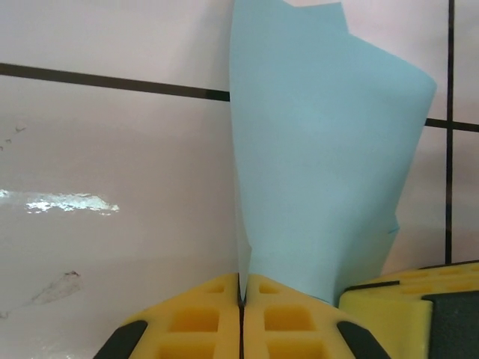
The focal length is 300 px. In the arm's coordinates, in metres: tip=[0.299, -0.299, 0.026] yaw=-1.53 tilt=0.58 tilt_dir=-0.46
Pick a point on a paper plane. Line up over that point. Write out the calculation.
Paper plane: at (321, 165)
Spot straight below the gripper: (227, 273)
Offset right in the picture ≈ 0.040 m
Offset up in the picture ≈ 0.042 m
Picture right, in the arm's axes = (cos(yaw), sin(yaw)) = (cos(-1.53), sin(-1.53)) = (0.041, -0.999)
Picture up, in the arm's axes = (-sin(yaw), cos(yaw)) = (0.999, 0.041)
Move = offset right × picture right + offset up × picture up = 0.040 × (0.041, -0.999) + 0.042 × (0.999, 0.041) = (0.044, -0.038) m
New position = tip + move = (0.299, -0.299) + (0.044, -0.038) = (0.343, -0.337) m
Length of the move = √(0.044² + (-0.038)²) = 0.058 m
Lined up to begin with (within 0.02 m)? 0.058 ≥ 0.02, so no
